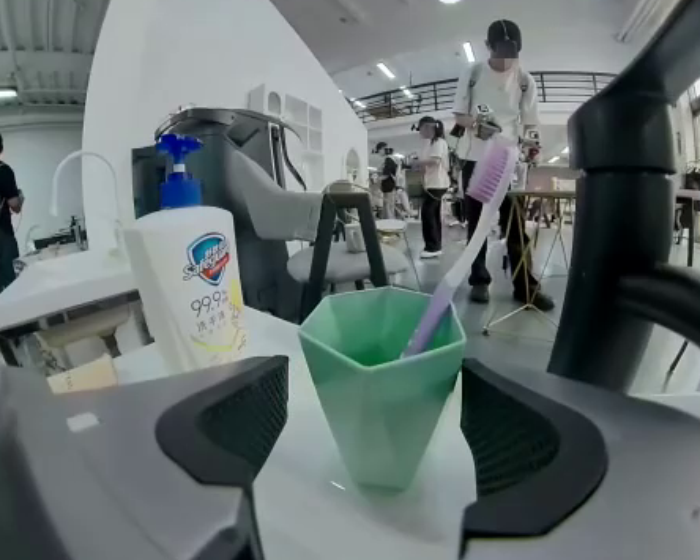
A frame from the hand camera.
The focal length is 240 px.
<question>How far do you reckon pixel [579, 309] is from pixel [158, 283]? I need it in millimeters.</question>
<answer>about 230 mm</answer>
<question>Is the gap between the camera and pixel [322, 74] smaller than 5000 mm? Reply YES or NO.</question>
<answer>YES</answer>
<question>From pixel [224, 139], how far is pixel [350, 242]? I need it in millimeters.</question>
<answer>about 671 mm</answer>
